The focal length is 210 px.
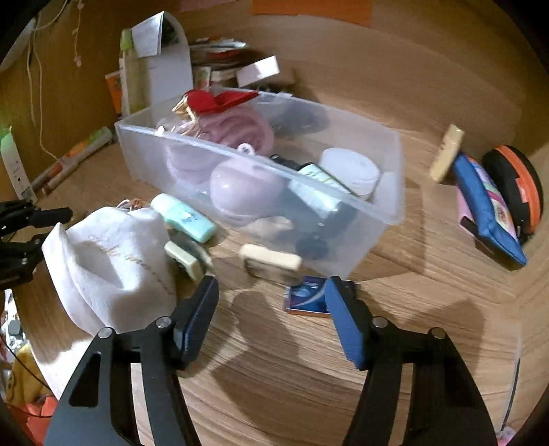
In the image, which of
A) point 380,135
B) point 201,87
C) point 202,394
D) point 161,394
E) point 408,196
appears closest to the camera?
point 161,394

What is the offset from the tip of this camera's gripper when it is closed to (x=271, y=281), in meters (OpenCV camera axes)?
(-0.001, 0.001, 0.015)

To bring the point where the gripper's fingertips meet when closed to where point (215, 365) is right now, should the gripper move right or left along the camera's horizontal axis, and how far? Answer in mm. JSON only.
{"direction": "left", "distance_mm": 34}

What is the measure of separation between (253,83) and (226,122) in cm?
14.6

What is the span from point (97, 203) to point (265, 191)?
0.210 meters

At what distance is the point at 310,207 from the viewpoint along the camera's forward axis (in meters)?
0.113

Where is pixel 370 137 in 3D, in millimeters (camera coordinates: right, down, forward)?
(109, -101, 201)

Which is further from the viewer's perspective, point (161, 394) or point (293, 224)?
point (293, 224)

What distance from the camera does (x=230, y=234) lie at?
0.562 feet

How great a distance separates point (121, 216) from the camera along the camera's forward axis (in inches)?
4.48

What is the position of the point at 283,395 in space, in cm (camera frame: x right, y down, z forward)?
(0.7, 9.5, 9.3)

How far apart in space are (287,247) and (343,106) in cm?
29.2

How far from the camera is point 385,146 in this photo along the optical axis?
0.198 meters

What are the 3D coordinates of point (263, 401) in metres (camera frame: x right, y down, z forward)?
(-0.005, 0.097, 0.090)

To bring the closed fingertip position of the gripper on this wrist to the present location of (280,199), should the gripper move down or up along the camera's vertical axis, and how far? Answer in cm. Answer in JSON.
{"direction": "up", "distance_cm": 5.3}

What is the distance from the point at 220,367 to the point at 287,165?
164 millimetres

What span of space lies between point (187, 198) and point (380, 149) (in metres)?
0.209

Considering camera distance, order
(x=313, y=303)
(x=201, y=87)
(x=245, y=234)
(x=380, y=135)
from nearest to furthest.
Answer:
(x=313, y=303) → (x=245, y=234) → (x=380, y=135) → (x=201, y=87)

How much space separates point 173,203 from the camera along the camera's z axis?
17.1 centimetres

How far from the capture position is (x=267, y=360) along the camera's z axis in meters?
0.107

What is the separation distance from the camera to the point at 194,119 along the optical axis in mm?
157

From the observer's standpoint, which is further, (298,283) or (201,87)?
(201,87)

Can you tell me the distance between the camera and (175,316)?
0.075 meters

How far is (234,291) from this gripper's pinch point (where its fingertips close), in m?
0.028

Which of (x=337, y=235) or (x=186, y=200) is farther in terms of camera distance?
(x=186, y=200)

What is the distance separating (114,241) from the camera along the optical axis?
3.89 inches

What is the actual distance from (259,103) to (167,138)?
15.5 centimetres
